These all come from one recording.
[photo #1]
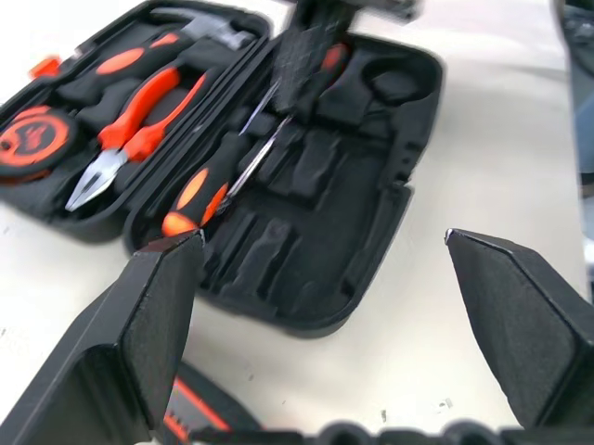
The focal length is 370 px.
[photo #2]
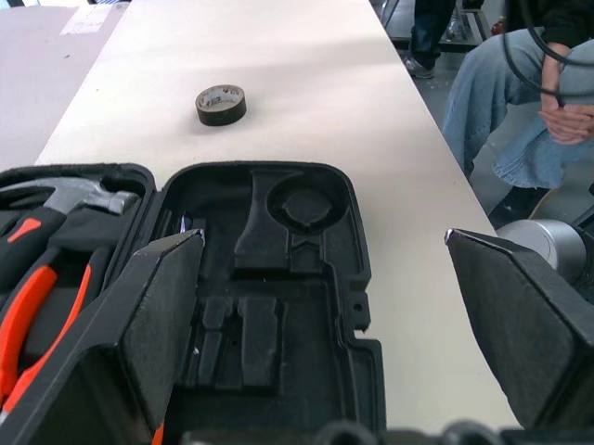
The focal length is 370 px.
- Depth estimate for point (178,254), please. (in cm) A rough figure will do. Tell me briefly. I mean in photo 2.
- The camera is 8 cm from point (178,254).
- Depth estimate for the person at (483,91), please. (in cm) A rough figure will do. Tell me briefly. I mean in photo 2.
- The person at (483,91) sits about 87 cm away.
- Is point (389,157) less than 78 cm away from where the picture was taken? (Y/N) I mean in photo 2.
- Y
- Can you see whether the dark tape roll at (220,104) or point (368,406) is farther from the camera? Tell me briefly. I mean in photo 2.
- the dark tape roll at (220,104)
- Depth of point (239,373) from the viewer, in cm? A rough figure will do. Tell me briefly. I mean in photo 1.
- About 18 cm.
